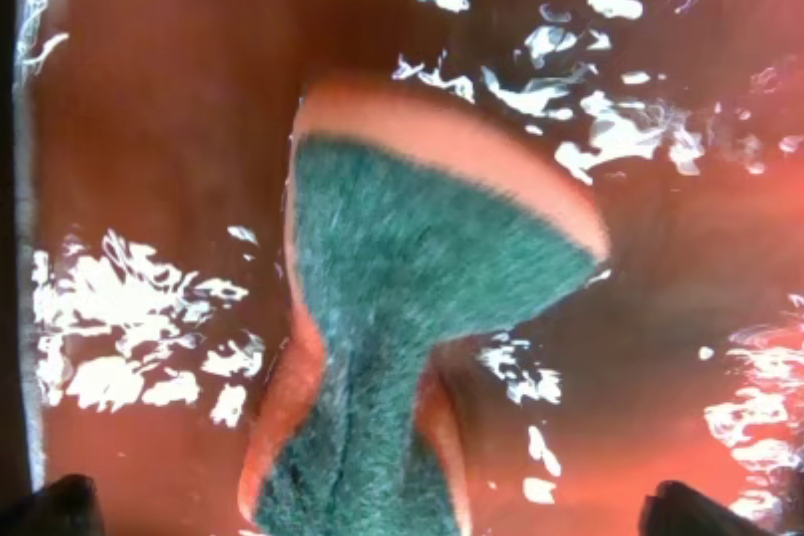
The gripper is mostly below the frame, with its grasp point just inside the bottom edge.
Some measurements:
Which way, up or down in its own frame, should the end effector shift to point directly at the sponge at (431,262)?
Up

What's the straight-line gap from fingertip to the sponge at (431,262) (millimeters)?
Approximately 38 mm

